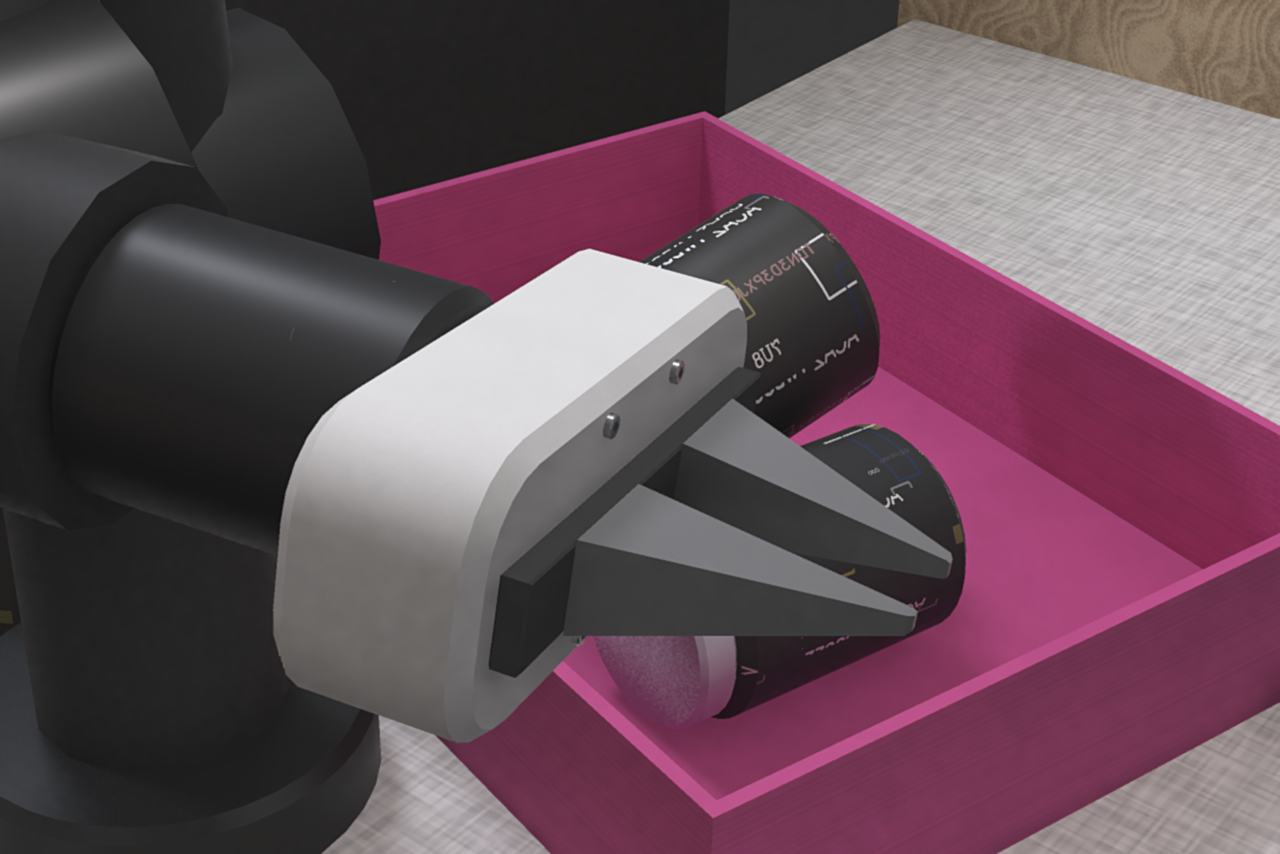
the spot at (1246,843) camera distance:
70.1 centimeters
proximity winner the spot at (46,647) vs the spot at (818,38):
the spot at (46,647)
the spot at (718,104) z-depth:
149.0 centimeters
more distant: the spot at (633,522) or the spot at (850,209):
the spot at (850,209)
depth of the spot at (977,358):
90.3 centimeters
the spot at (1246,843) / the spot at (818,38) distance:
307.1 centimeters
